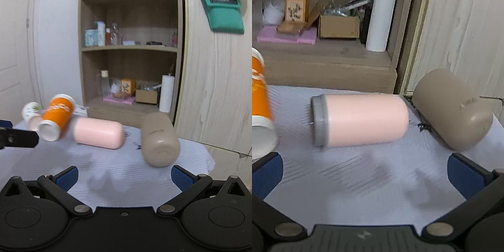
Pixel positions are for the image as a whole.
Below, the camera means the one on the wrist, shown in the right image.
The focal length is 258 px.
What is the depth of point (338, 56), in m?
0.691
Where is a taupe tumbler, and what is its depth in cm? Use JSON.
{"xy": [454, 108], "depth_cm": 30.7}
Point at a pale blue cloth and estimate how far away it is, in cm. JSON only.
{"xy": [345, 178], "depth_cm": 27.3}
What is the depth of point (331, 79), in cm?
67.5
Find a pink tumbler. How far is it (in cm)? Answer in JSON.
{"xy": [363, 120], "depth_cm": 28.7}
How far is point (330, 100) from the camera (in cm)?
28.3
